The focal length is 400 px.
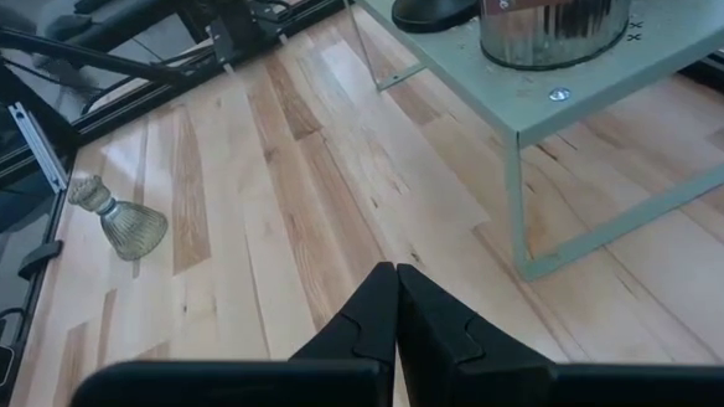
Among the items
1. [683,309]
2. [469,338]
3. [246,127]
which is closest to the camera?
[469,338]

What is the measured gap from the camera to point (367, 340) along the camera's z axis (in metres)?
0.06

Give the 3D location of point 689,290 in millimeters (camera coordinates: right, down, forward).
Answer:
(213, 57, 260)

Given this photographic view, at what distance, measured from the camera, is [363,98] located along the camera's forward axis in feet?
1.68

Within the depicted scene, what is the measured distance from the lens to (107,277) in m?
0.45

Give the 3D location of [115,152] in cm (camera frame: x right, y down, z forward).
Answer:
(-39.8, -8.3, 64.4)

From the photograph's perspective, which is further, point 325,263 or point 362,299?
point 325,263

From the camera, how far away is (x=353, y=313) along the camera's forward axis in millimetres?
73

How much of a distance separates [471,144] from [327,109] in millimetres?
204

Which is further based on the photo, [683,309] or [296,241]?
[296,241]

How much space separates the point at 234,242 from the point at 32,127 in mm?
447

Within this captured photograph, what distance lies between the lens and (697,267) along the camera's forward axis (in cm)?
26.8

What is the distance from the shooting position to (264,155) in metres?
0.51

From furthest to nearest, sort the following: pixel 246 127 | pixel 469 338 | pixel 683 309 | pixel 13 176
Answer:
pixel 13 176
pixel 246 127
pixel 683 309
pixel 469 338

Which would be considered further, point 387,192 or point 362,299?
point 387,192

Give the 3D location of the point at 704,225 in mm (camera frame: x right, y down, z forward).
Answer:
(242, 15, 284)

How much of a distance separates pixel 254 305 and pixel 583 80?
30.5 centimetres

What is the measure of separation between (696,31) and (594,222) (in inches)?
5.94

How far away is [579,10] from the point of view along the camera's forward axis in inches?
7.36

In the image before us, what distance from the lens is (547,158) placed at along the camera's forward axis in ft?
1.19

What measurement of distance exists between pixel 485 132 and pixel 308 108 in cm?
24.2

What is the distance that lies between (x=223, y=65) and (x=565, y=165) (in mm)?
570

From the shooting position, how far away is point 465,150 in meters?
0.40
